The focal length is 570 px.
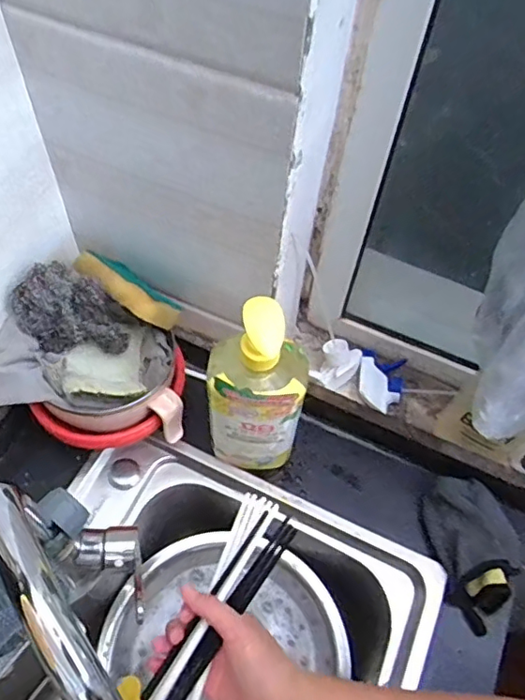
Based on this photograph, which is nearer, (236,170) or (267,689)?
(267,689)

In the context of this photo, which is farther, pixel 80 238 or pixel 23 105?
pixel 80 238

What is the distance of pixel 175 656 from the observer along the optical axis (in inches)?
17.58

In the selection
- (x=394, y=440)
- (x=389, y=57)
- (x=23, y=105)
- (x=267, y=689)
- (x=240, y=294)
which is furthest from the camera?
(x=394, y=440)

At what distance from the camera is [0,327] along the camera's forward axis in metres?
0.58

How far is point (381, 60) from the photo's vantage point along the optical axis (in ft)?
1.50

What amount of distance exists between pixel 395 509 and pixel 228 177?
1.345ft

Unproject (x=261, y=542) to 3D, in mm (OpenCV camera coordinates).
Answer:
(-1, 164, 477)

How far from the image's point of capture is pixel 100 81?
454 millimetres

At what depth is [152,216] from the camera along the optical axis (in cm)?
55.6

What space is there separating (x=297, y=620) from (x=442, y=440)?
0.30m

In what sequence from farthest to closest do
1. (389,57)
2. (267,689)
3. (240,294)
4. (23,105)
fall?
(240,294)
(23,105)
(389,57)
(267,689)

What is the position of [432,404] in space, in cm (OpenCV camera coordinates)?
(22.2, 7.2, 74.5)

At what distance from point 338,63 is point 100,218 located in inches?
11.30

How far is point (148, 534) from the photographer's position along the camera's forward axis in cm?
74.1

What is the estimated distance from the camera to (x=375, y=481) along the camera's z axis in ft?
2.17

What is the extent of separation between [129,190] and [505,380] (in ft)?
1.28

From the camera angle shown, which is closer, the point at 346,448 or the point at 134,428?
the point at 134,428

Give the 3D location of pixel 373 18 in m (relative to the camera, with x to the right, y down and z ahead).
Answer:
(0.084, -0.250, 0.437)

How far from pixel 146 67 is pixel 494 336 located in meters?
0.37

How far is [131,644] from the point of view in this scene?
69.2 centimetres

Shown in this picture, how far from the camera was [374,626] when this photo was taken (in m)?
0.61

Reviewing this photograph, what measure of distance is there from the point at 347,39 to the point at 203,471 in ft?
1.50
